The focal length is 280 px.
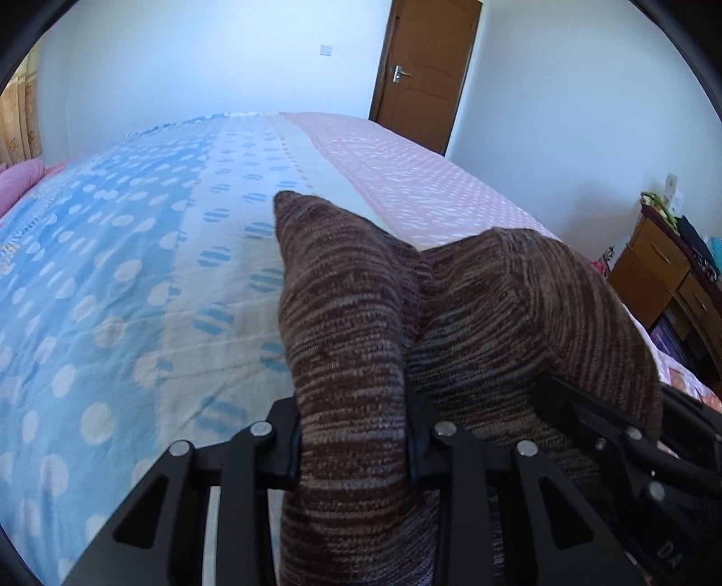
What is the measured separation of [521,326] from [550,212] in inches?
83.62

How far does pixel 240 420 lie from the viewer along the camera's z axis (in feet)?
0.423

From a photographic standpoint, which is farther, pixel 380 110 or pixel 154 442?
pixel 380 110

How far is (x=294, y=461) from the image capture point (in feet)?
0.223

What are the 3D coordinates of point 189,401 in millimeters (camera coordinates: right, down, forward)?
(-92, 53, 130)

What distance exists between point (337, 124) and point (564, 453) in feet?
3.108

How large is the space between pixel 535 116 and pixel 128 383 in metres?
2.481

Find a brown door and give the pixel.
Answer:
(429, 68)

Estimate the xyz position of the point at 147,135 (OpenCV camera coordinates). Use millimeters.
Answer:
(-734, -616, 631)

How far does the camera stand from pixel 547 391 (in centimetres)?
8.4

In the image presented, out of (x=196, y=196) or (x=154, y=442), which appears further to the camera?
(x=196, y=196)

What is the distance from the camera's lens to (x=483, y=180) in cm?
208.7

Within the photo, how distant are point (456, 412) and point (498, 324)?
0.143 feet

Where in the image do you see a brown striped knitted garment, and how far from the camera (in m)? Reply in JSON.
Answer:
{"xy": [357, 343], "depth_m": 0.085}

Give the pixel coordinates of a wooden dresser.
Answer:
(668, 271)

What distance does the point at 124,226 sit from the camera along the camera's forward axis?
0.232 metres

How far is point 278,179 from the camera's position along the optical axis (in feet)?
1.123

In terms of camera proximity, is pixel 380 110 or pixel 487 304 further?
pixel 380 110

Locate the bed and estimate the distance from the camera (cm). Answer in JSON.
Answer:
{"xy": [136, 280], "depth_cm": 18.1}

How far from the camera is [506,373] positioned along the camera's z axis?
0.104 m

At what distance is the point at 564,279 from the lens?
0.336ft
